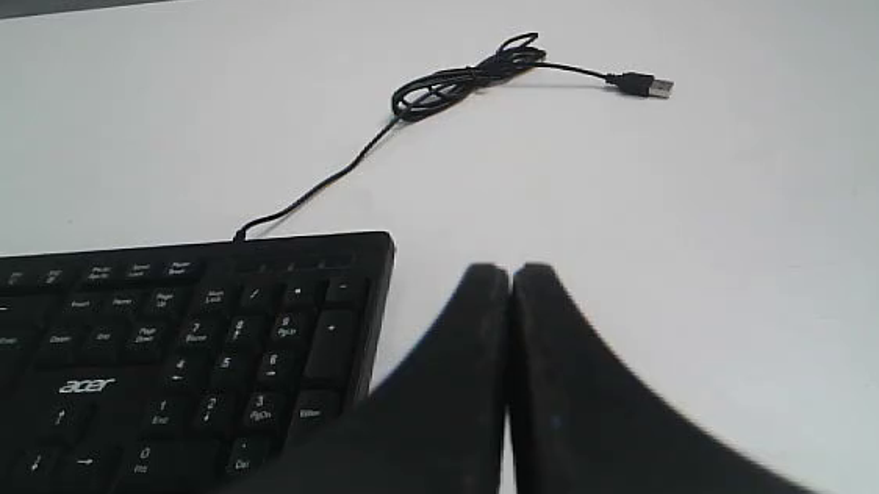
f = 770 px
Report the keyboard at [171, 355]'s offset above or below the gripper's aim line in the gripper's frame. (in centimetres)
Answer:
Shift 11.8 cm down.
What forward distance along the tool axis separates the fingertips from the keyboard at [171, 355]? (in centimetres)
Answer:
16.7 cm from the fingertips.
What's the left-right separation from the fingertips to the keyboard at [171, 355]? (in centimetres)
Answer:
Maybe 13.3 cm to the left.
